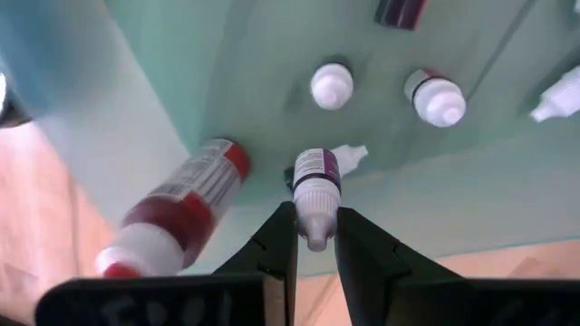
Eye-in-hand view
the white cap @ x=331, y=81 aperture needed:
17 mm
the small white-capped bottle @ x=433, y=94 depth from viewpoint:
115 mm
the white cap @ x=331, y=81 depth:
116 mm
